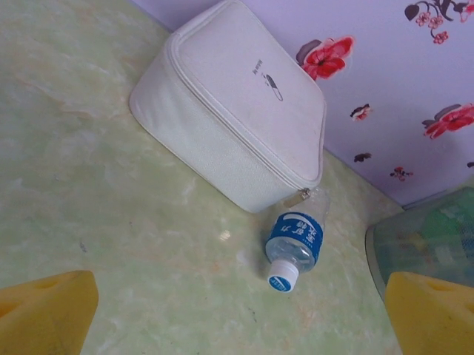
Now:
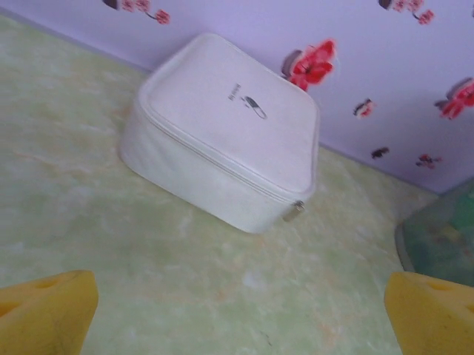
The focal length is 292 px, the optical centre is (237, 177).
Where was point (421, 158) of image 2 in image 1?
[395, 170]
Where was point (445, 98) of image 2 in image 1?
[433, 119]
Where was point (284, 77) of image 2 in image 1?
[298, 64]
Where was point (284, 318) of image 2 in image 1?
[269, 297]
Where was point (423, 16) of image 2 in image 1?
[438, 36]
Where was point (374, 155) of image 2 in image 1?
[356, 159]
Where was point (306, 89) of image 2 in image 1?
[315, 80]
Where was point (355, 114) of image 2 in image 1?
[351, 115]
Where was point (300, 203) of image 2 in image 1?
[307, 191]
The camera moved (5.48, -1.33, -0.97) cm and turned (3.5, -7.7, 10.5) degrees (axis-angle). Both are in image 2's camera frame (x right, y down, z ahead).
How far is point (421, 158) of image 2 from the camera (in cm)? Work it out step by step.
Same point in image 1: (395, 170)
Lens distortion: small
Corrected for the turn = (395, 170) rotated by (-3.5, 7.7, -10.5) degrees = (447, 153)
Disparity in x = 447 - 421 = 26 px
Pixels from centre = 447 - 237 = 210 px
Depth = (focal length · move right - pixels from centre · move ahead) / disparity = (292 · 5.48 - 210 · (-0.97)) / 26 = (1600.16 - (-203.7)) / 26 = 1803.86 / 26 = 69.4 cm
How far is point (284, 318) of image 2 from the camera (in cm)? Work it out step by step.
Same point in image 1: (269, 297)
Lens distortion: small
Corrected for the turn = (269, 297) rotated by (-3.5, 7.7, -10.5) degrees = (335, 310)
Disparity in x = 335 - 284 = 51 px
Pixels from centre = 335 - 237 = 98 px
Depth = (focal length · move right - pixels from centre · move ahead) / disparity = (292 · 5.48 - 98 · (-0.97)) / 51 = (1600.16 - (-95.06)) / 51 = 1695.22 / 51 = 33.2 cm
